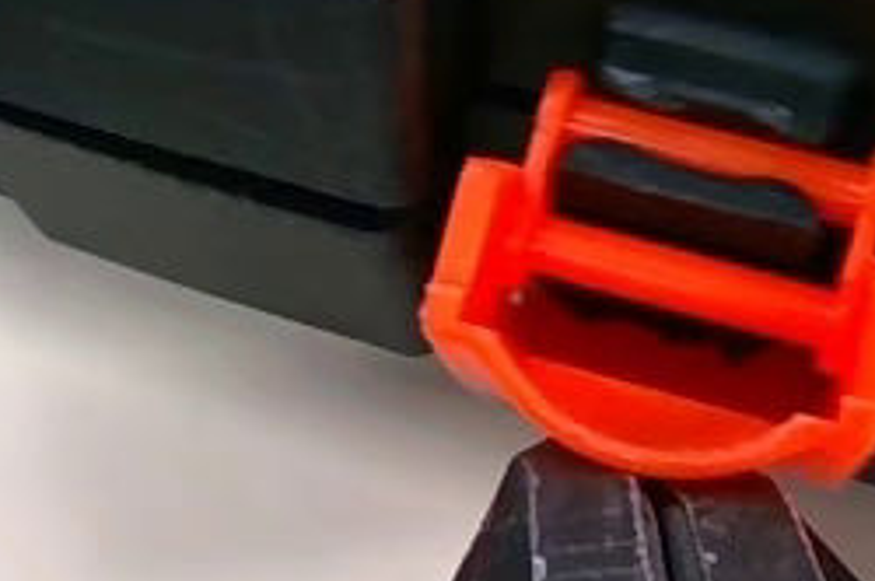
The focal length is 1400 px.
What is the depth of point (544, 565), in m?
0.076
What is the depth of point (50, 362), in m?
0.126
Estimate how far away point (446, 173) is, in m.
0.095
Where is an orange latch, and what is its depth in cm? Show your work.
Position in the image: (670, 281)
Edges: (630, 469), (717, 126)
Size in the image = √((717 - 630)² + (469 - 126)²) = 354 px
Actual size ≈ 2.1 cm
Depth = focal length · actual size / size in the image = 1400 · 2.1 / 354 = 8.3 cm
